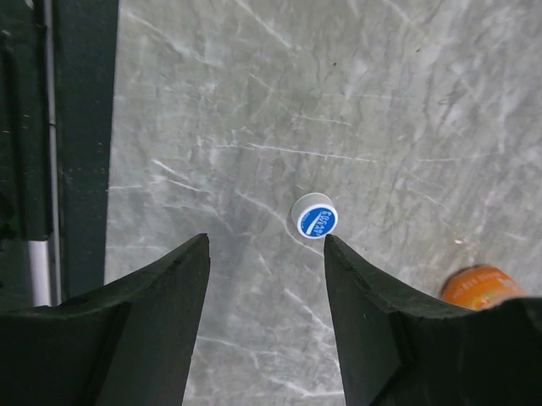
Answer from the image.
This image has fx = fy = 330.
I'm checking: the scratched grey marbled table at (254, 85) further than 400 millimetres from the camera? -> Nope
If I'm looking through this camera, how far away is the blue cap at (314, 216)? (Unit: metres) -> About 0.225 metres from the camera.
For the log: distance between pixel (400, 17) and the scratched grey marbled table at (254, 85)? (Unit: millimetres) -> 89 millimetres
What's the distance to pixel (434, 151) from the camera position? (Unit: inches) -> The depth is 9.2 inches.
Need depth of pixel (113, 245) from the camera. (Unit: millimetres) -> Its depth is about 224 millimetres.
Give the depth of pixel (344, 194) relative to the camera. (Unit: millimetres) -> I'd estimate 239 millimetres.
